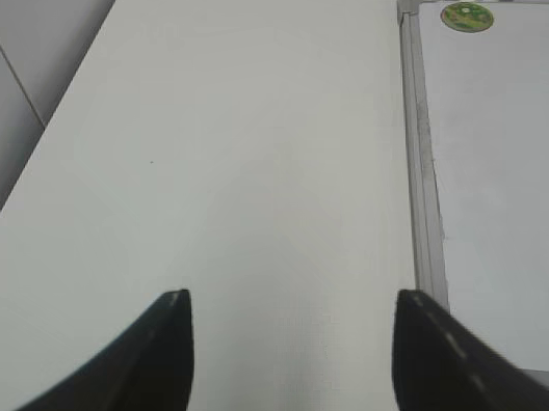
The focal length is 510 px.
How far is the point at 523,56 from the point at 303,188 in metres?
0.275

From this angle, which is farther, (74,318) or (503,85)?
(503,85)

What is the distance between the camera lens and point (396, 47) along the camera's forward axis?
1.767 ft

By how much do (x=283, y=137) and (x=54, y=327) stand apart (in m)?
0.245

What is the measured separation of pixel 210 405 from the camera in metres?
0.334

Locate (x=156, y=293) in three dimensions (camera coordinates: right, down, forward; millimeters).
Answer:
(-88, 65, 382)

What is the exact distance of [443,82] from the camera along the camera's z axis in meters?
0.497

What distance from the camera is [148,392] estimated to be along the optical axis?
8.9cm

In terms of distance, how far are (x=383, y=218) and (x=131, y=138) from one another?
241 mm

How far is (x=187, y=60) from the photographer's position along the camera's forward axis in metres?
0.542

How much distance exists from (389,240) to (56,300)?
0.254m

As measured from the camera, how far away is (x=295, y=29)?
1.855 ft

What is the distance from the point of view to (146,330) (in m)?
0.096

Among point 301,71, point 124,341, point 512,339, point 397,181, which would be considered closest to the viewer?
point 124,341

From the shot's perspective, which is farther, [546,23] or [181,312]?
[546,23]

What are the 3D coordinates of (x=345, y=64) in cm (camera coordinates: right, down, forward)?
(7.4, -14.6, 52.6)

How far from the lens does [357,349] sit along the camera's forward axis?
1.157 feet

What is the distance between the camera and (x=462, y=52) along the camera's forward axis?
1.713 feet

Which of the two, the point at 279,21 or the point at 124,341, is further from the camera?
the point at 279,21

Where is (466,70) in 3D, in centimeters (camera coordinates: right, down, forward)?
(19.0, -13.4, 50.6)

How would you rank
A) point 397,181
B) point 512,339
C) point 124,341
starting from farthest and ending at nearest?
point 397,181 → point 512,339 → point 124,341

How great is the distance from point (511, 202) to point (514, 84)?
145mm

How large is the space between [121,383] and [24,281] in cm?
35.3
